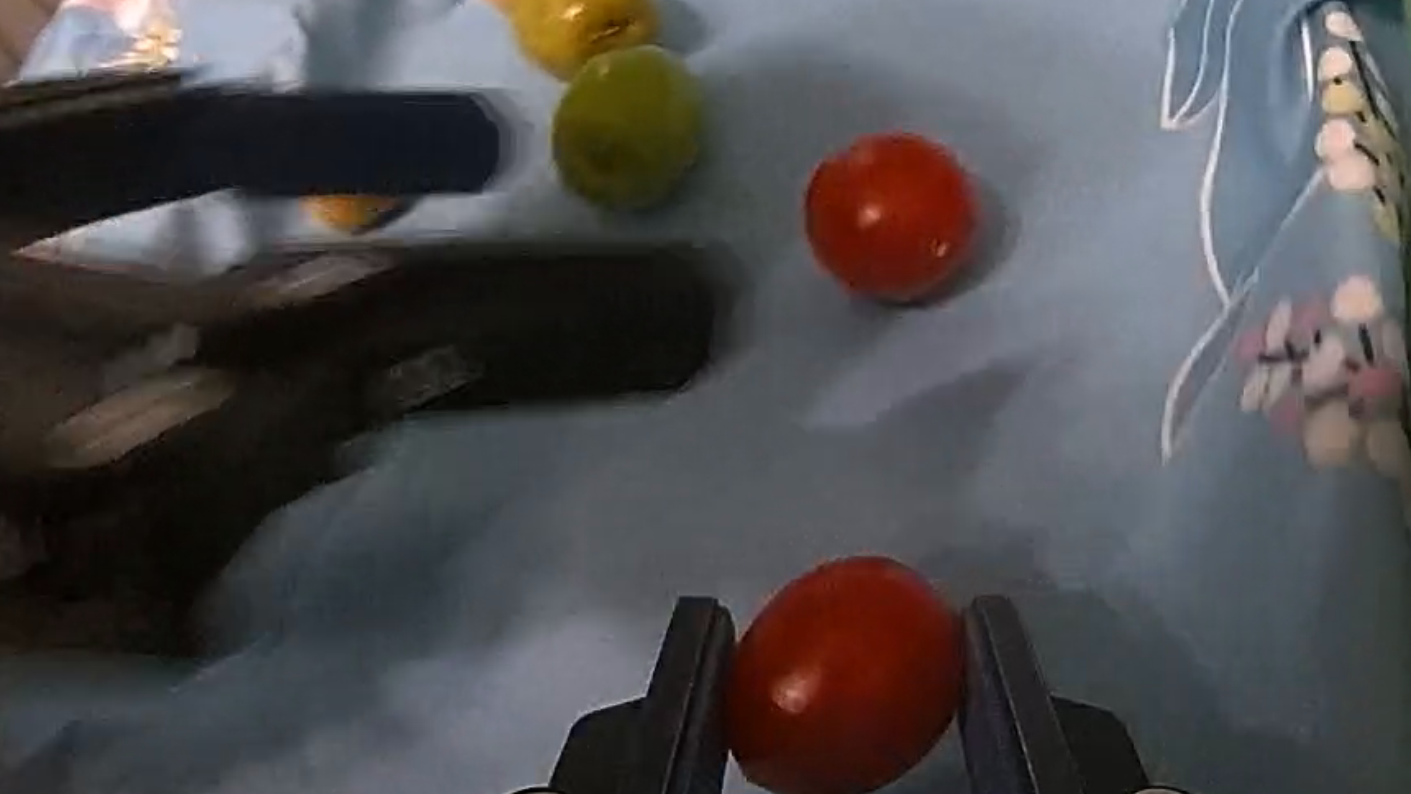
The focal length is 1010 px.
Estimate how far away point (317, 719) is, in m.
0.161
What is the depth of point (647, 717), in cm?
9.4
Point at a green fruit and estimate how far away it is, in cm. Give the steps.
Position in the image: (625, 132)
Edges: (552, 127), (703, 127)
Apparent size = 703 - 552 = 151 px
True size ~ 3.2 cm
Depth = focal length * true size / apparent size = 1010 * 3.2 / 151 = 21.4 cm
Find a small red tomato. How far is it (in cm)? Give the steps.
Position in the image: (845, 679)
Edges: (748, 776), (934, 590)
Apparent size = sqrt((934 - 748)**2 + (776 - 590)**2) = 263 px
True size ~ 2.9 cm
Depth = focal length * true size / apparent size = 1010 * 2.9 / 263 = 11.1 cm
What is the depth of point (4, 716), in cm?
14.4
